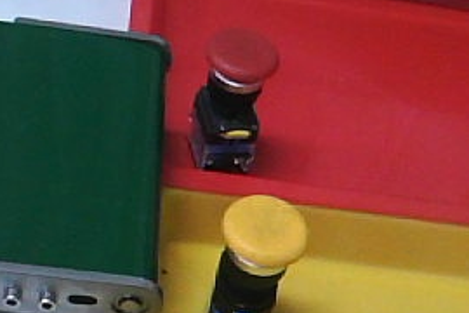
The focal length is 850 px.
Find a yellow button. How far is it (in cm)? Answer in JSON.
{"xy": [263, 225], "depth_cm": 36.3}
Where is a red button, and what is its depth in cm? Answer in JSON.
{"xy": [244, 58], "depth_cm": 43.0}
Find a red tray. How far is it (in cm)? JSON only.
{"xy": [443, 89], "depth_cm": 56.1}
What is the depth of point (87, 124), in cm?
39.3
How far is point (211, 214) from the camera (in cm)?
44.0
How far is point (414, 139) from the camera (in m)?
0.526
